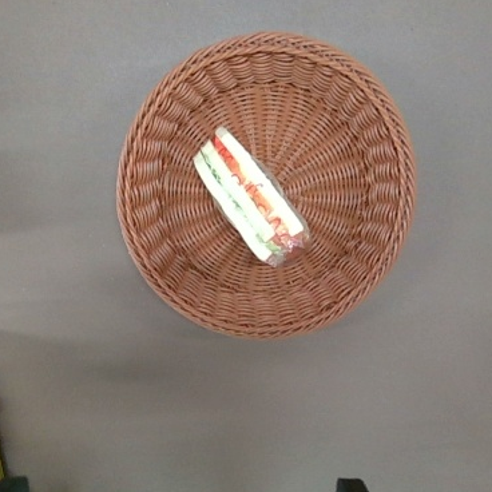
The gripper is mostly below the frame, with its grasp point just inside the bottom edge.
Current distance from fingertips to the sandwich at pixel column 249, row 194?
A) 0.759 metres B) 0.349 metres C) 0.161 metres D) 1.651 metres
B
